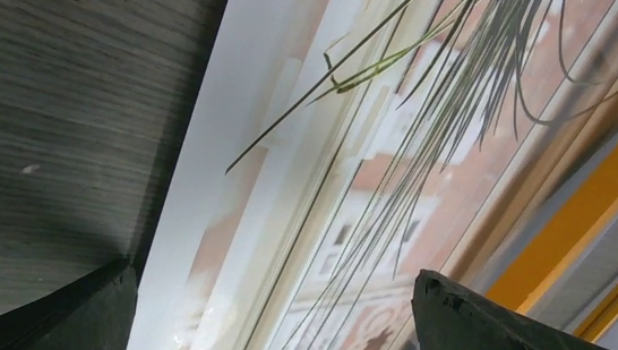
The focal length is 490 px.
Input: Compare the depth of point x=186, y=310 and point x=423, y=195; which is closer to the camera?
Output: Pretty sure it's point x=186, y=310.
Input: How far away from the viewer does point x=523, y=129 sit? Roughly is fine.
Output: 23 centimetres or so.
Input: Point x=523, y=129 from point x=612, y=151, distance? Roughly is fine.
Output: About 10 centimetres, straight-line.
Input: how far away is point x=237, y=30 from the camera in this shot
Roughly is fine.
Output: Point x=237, y=30 sits about 12 centimetres away.
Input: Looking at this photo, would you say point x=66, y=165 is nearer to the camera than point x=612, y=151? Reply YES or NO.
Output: YES.
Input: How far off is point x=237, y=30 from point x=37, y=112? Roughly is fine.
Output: About 5 centimetres, straight-line.
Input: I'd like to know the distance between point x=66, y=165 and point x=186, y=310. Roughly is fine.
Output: That's roughly 7 centimetres.
